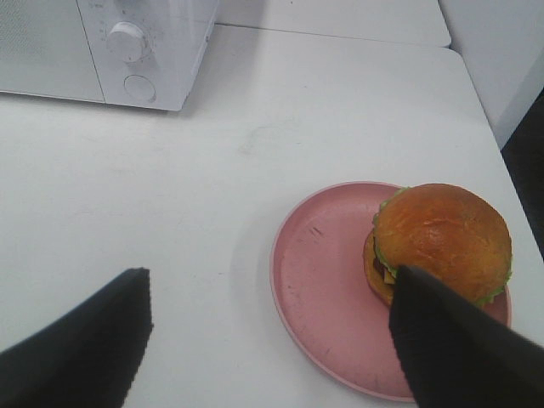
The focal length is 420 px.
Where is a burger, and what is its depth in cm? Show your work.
Pixel: (442, 240)
Edge pixels: (365, 244), (511, 246)
Span in the image = √((511 − 365)² + (246 − 244)²) = 146 px
True span ≈ 11.9 cm
Distance = focal length × true span ÷ span in the image = 420 × 11.9 ÷ 146 = 34.2 cm
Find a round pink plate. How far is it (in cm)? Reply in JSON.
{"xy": [327, 288], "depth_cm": 39.0}
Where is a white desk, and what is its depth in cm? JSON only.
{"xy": [153, 196], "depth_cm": 45.2}
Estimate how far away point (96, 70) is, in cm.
48.3
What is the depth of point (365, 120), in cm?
56.0
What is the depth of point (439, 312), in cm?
9.3
